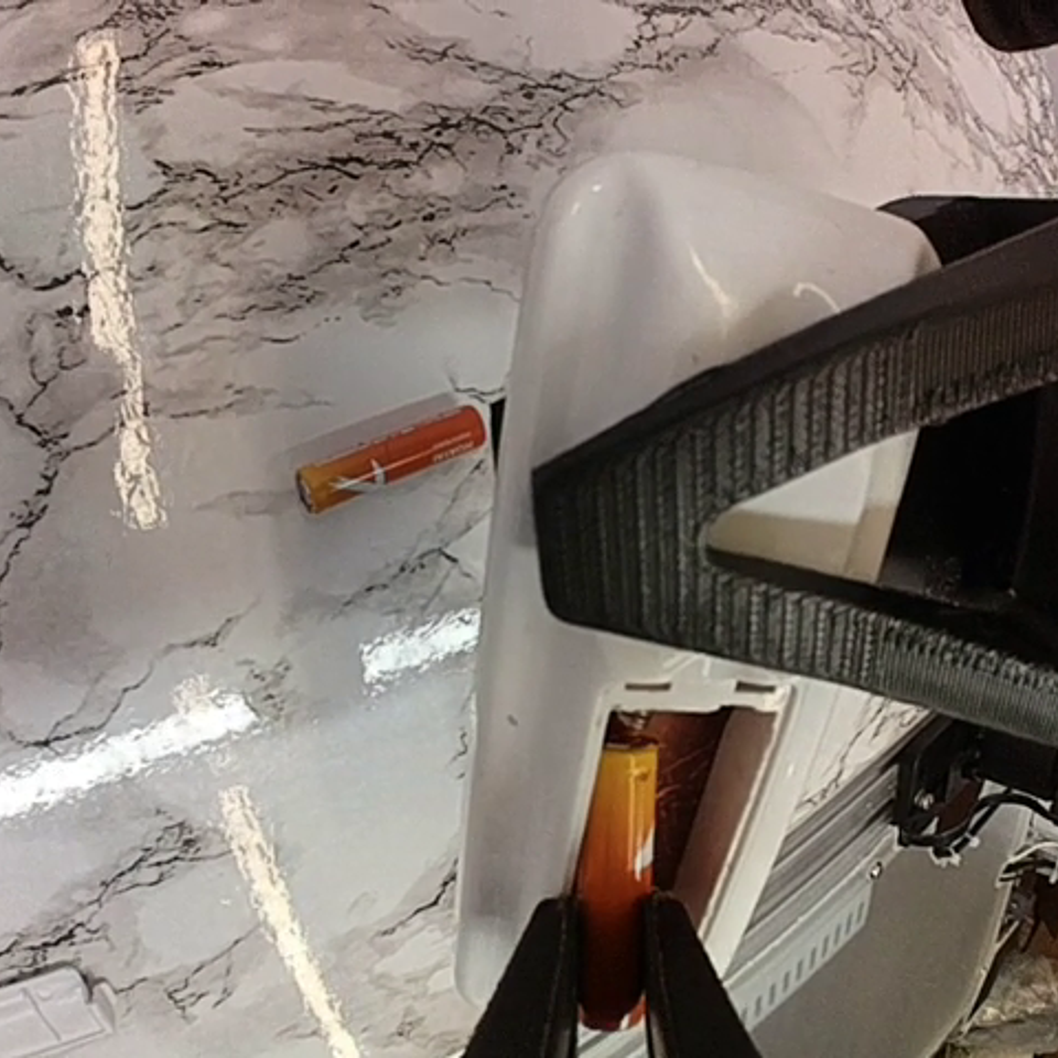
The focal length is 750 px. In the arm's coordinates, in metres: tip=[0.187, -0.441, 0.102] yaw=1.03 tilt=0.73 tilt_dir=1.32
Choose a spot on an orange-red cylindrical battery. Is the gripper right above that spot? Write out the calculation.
Orange-red cylindrical battery: at (415, 450)
Where the gripper would land: (610, 931)
Offset right in the image ≈ 0.020 m (measured in the arm's xy plane; from this camera angle, the point appears left of the landing spot)
Offset up in the image ≈ 0.058 m
Image right, in the arm's axes = (cos(yaw), sin(yaw)) = (cos(1.03), sin(1.03)) = (0.515, 0.857)
Image up, in the arm's axes = (-sin(yaw), cos(yaw)) = (-0.857, 0.515)
Move = offset right · image right + offset up · image up = 0.020 · (0.515, 0.857) + 0.058 · (-0.857, 0.515) = (-0.039, 0.047) m
New position = tip + move = (0.187, -0.441) + (-0.039, 0.047) = (0.148, -0.394) m
Length of the move = √((-0.039)² + 0.047²) = 0.061 m
Lined up (within 0.02 m)? 0.061 ≥ 0.02, so no
